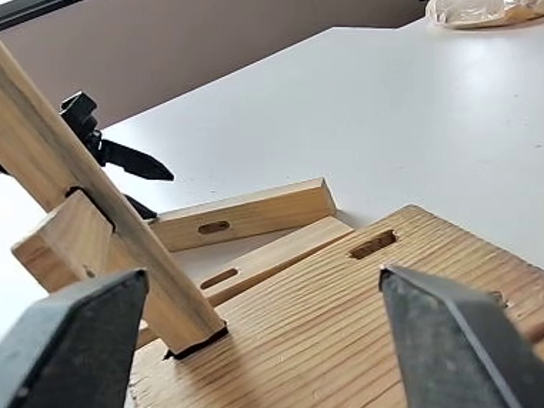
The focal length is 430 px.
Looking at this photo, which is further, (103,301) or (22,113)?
(22,113)

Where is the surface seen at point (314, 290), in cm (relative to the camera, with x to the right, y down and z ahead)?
(2.5, 5.1, 25.2)

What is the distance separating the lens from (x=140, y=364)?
24.7 centimetres

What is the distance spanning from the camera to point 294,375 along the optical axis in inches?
7.99

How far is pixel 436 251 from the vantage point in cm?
24.3

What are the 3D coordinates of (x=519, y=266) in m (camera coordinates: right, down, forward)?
(0.125, 0.032, 0.216)

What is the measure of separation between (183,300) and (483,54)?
20.32 inches

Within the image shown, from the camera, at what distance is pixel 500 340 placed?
6.1 centimetres

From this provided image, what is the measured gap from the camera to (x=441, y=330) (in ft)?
0.229

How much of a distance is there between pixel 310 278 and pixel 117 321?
0.186 metres

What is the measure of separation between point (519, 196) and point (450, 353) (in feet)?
0.908

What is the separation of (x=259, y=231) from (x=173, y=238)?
80 millimetres

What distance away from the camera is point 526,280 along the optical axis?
207 mm

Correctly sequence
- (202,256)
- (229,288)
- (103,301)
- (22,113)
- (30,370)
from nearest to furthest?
(30,370) < (103,301) < (22,113) < (229,288) < (202,256)

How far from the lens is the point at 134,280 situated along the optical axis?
97 millimetres

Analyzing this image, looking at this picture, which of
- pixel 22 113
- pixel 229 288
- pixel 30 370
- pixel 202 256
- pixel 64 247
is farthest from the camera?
pixel 202 256

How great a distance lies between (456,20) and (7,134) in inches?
26.51

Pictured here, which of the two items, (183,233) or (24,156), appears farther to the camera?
(183,233)

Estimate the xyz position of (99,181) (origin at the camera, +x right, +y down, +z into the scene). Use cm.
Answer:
(-8.1, -1.0, 20.7)

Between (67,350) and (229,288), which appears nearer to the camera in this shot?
(67,350)

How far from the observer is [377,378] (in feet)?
0.613

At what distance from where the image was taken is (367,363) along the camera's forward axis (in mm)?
196

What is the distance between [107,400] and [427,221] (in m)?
0.231
